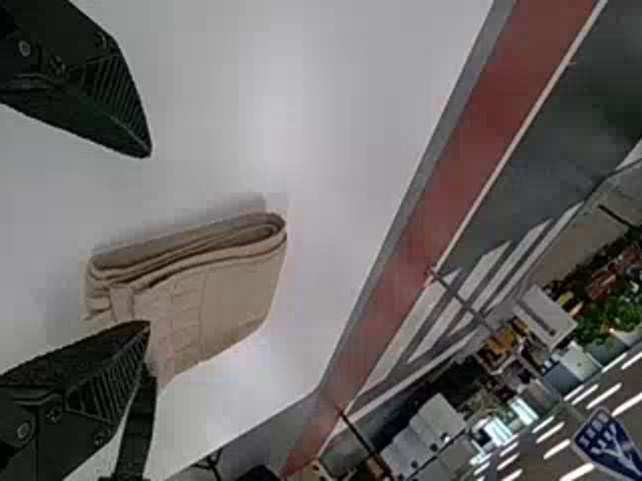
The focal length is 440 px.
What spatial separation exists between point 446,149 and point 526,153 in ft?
3.778

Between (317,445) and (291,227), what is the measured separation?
6.026 metres

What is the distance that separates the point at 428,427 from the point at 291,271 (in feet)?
24.514

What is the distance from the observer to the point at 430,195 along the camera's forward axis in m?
2.738

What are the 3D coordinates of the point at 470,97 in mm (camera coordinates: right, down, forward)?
(764, -736, 2234)

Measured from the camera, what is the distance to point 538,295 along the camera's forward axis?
732.7 centimetres

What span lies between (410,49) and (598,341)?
1034.6 centimetres

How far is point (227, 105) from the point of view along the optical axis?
1.133ft

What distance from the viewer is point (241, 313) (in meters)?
0.518

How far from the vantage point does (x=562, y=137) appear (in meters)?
3.498

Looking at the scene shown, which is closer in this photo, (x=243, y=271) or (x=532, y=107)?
(x=243, y=271)

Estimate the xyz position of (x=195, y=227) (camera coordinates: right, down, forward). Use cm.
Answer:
(-12.1, -1.3, 41.8)

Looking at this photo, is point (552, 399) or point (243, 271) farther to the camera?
point (552, 399)

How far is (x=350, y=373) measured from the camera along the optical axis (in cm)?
445.3

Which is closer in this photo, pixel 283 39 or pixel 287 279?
pixel 283 39

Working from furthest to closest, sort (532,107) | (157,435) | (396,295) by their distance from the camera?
(396,295)
(532,107)
(157,435)

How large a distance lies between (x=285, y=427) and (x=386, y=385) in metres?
1.924

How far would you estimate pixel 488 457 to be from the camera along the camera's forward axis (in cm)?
739.3

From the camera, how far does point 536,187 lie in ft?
13.183

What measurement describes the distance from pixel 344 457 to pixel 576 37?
6.521 meters

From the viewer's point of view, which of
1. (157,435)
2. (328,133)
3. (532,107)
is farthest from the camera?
(532,107)

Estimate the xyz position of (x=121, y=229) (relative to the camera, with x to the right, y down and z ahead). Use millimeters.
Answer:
(-169, -9, 364)

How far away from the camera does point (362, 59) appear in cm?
40.1
